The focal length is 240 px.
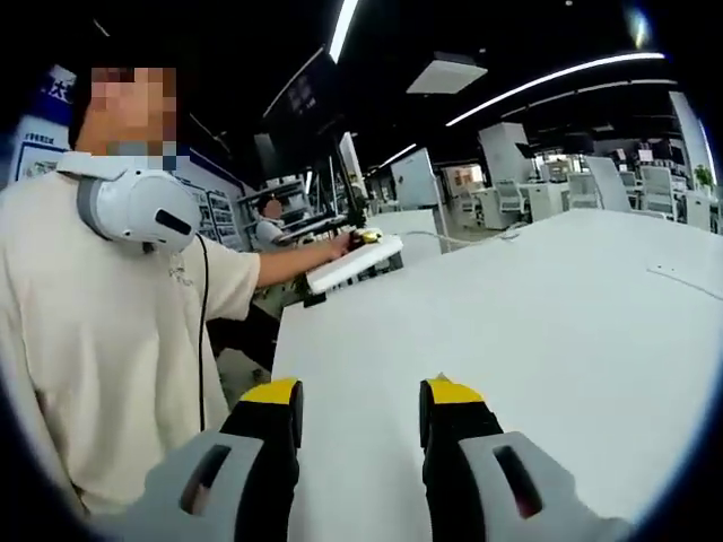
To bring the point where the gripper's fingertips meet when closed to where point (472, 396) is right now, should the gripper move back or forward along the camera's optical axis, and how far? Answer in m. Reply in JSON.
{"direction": "back", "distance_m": 0.048}

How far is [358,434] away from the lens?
0.15 m

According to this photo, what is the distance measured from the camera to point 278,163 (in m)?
1.22

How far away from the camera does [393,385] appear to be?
0.658ft

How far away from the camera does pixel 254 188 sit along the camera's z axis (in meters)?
5.42

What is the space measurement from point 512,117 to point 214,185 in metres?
6.91

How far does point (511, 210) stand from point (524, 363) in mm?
3815

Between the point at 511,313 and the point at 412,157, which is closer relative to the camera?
the point at 511,313

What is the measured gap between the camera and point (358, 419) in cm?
17.0

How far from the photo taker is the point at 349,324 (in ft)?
1.14

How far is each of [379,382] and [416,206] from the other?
263.3cm

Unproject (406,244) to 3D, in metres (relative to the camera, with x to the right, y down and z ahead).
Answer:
(0.383, -0.259, 1.989)

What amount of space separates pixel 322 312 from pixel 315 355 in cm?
13.6

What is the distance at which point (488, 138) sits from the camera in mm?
4807

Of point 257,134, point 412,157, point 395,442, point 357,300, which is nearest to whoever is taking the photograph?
point 395,442

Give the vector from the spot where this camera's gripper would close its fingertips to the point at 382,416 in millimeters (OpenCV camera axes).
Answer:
(6, 59, 41)

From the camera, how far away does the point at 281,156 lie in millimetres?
1159

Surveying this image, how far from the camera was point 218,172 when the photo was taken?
3.54 meters

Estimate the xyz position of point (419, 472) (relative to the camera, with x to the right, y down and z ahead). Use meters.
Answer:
(0.037, 0.126, 0.109)

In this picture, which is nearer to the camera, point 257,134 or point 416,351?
point 416,351

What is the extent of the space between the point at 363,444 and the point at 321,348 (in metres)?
0.17

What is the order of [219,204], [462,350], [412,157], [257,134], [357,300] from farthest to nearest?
[219,204] → [412,157] → [257,134] → [357,300] → [462,350]

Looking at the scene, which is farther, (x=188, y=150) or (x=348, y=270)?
(x=188, y=150)

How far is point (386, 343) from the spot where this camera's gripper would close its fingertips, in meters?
0.15

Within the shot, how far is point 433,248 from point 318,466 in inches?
81.71

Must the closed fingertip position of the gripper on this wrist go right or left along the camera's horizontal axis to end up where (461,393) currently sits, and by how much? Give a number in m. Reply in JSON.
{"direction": "right", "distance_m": 0.030}

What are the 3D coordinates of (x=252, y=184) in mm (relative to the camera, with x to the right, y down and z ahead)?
(-2808, -2340, 5399)
